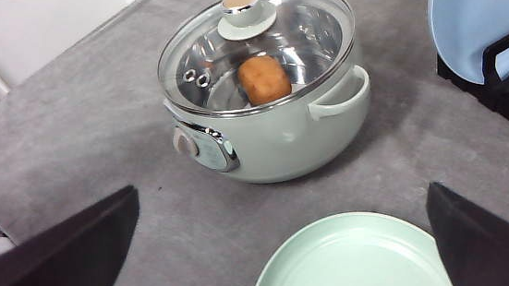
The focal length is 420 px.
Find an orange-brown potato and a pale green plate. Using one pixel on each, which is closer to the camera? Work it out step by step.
Orange-brown potato: at (263, 79), depth ≈ 50.3 cm
Pale green plate: at (354, 265), depth ≈ 40.7 cm
Depths: 40.7 < 50.3
Closer: pale green plate
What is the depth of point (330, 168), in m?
0.504
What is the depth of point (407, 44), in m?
0.630
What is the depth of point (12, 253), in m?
0.077
